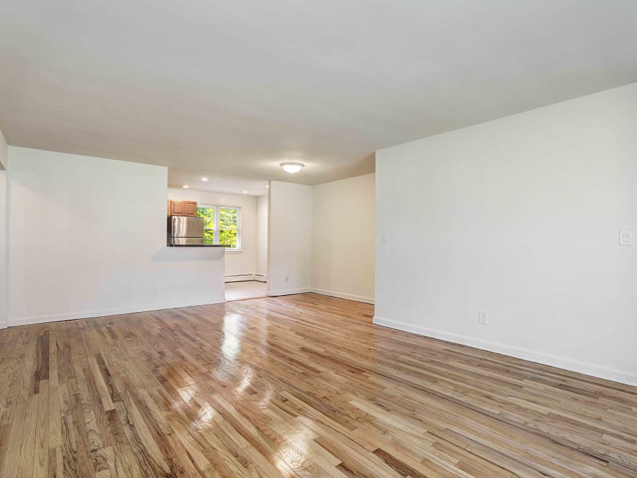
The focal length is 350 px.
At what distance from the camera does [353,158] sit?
530 centimetres

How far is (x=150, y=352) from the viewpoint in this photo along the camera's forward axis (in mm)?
3597

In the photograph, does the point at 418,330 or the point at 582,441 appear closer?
the point at 582,441

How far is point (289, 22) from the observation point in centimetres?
205

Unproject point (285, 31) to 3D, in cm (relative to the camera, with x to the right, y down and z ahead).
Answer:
(-20, -126, 214)

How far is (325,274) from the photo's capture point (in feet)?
24.8

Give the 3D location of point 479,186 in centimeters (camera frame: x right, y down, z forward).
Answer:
(177, -57, 382)

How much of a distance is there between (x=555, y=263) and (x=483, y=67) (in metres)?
1.92

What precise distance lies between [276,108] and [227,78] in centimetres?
67

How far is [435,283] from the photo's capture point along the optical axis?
4205mm

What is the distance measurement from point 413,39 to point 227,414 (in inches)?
105

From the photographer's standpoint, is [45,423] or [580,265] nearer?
[45,423]

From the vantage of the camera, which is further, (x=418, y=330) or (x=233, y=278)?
(x=233, y=278)

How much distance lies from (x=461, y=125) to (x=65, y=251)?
559 cm

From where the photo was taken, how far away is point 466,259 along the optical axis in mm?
3921

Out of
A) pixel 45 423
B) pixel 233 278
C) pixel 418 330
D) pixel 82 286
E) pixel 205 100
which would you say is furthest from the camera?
pixel 233 278

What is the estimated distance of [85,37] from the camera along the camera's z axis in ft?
7.32

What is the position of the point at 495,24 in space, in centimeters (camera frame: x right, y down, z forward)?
(105, -127, 206)

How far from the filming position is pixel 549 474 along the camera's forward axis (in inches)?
66.9

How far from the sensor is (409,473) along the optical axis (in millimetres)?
1697

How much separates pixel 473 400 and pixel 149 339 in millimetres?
3440

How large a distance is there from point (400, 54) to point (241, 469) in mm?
2650

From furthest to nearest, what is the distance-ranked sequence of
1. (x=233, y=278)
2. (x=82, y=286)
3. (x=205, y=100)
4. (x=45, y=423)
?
(x=233, y=278)
(x=82, y=286)
(x=205, y=100)
(x=45, y=423)
